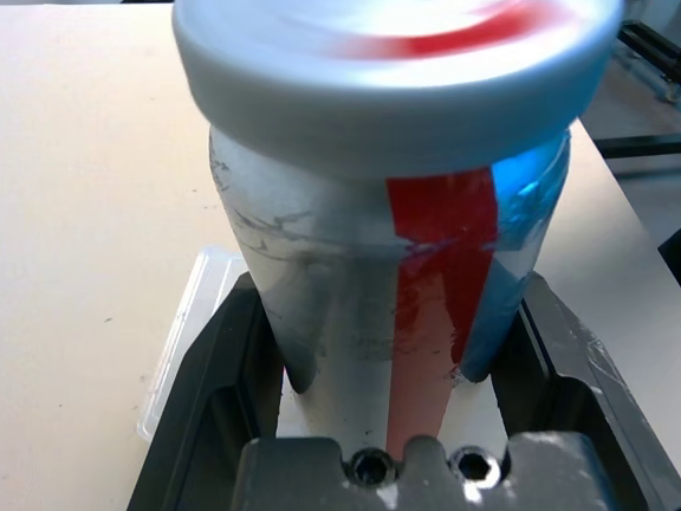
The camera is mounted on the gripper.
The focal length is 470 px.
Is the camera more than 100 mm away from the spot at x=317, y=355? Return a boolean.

false

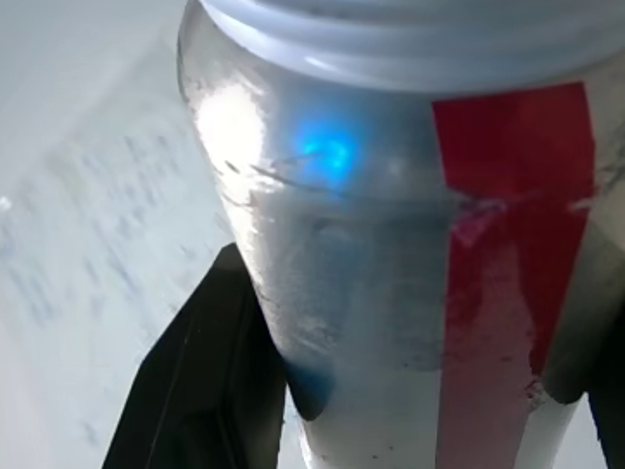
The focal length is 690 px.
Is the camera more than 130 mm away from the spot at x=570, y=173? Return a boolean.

false

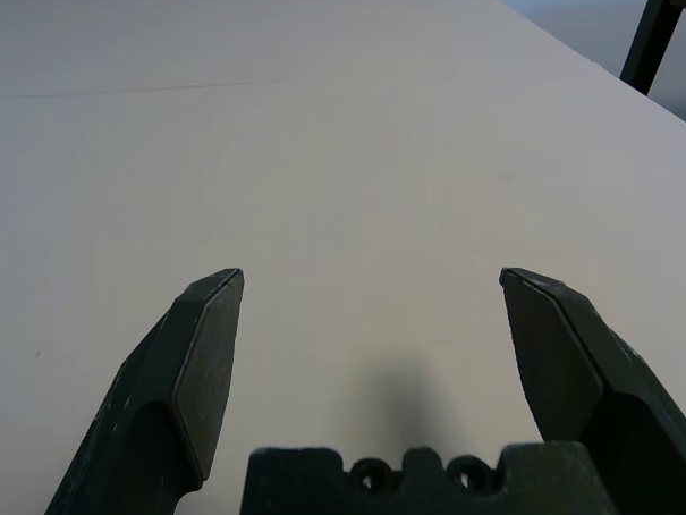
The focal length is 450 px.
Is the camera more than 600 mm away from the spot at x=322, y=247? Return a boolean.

false

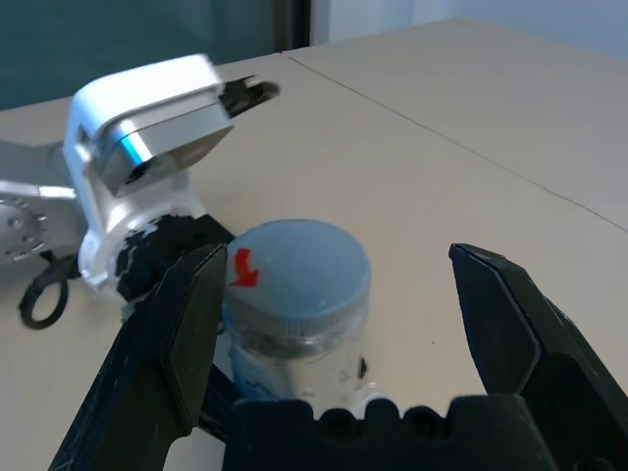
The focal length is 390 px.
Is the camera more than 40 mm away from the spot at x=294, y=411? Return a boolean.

true

